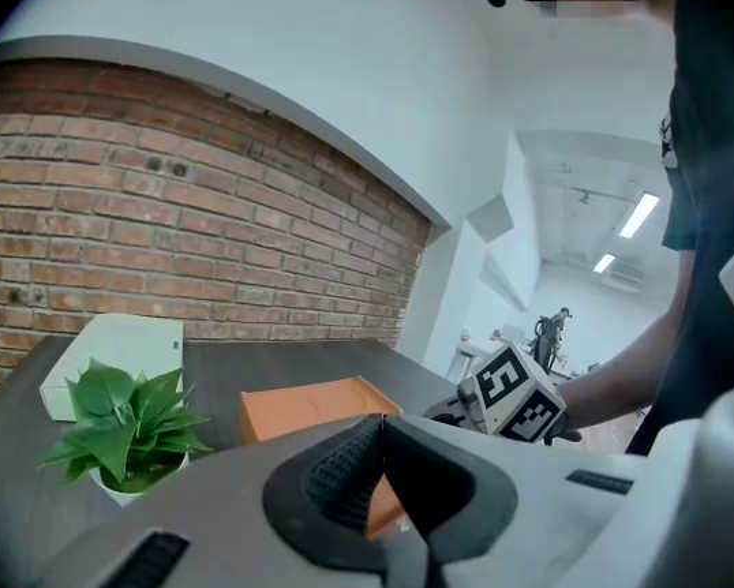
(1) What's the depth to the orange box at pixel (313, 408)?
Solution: Around 11.8 inches
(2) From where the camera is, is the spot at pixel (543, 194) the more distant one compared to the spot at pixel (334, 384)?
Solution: Yes
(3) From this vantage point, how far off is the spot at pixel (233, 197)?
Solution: Around 20.1 inches
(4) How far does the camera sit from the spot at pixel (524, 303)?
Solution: Around 133.6 inches
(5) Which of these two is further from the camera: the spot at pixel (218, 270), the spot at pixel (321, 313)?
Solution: The spot at pixel (321, 313)
